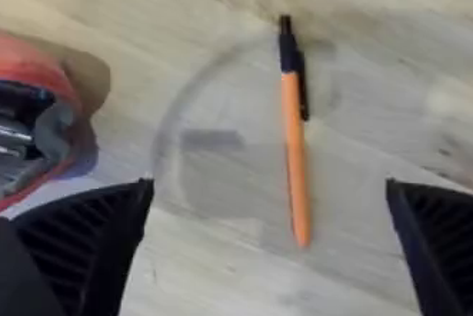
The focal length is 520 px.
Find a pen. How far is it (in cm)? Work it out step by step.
Location: (295, 105)
Edge pixels: (290, 18), (301, 245)
Span in pixels = √((301 − 290)² + (245 − 18)²) = 227 px
Actual span ≈ 14.4 cm
Depth = focal length × actual span ÷ span in pixels = 520 × 14.4 ÷ 227 = 33.0 cm
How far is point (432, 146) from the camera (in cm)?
33.5
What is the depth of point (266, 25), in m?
0.322
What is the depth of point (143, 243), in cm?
34.8
